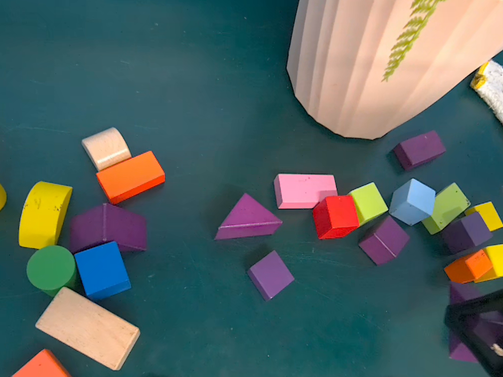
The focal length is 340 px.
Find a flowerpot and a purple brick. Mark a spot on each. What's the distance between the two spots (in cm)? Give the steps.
Flowerpot: at (354, 12), depth ≈ 25.1 cm
Purple brick: at (388, 237), depth ≈ 31.3 cm
Offset across the image ≈ 16.8 cm
Depth offset = 31.3 - 25.1 = 6.2 cm
Straight-line distance = √(offset across the image² + depth offset²) = √(16.8² + 6.2²) = 17.9 cm
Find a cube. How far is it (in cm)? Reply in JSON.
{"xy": [411, 202], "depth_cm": 33.2}
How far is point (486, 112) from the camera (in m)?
0.46
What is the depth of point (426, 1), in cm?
18.1
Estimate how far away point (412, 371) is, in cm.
31.0
